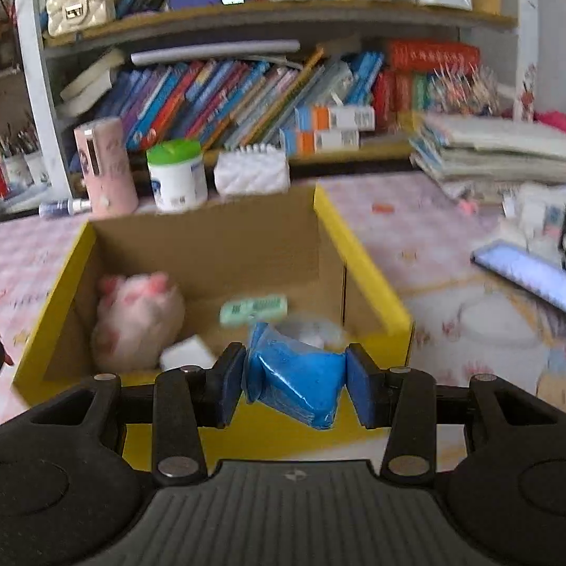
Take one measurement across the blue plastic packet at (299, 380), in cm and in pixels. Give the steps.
Actual size ≈ 3.1 cm
Edges: (247, 360), (339, 395)
Size in the image = √((339 − 247)² + (395 − 360)²) = 98 px
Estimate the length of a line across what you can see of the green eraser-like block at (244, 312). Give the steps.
Actual size ≈ 6.9 cm
Edges: (219, 316), (287, 306)
Size in the image = √((287 − 219)² + (316 − 306)²) = 69 px
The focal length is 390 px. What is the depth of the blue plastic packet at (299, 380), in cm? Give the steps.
Distance from the camera = focal length × actual size ÷ size in the image = 390 × 3.1 ÷ 98 = 12.3 cm
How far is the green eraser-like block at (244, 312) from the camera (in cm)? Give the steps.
Distance from the camera = focal length × actual size ÷ size in the image = 390 × 6.9 ÷ 69 = 39.0 cm
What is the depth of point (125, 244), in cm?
36.7
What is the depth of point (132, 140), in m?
0.70
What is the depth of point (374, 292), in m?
0.25
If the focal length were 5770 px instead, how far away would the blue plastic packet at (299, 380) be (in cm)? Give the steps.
Distance from the camera = focal length × actual size ÷ size in the image = 5770 × 3.1 ÷ 98 = 182.5 cm
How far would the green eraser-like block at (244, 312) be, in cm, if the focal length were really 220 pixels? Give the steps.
Distance from the camera = focal length × actual size ÷ size in the image = 220 × 6.9 ÷ 69 = 22.0 cm
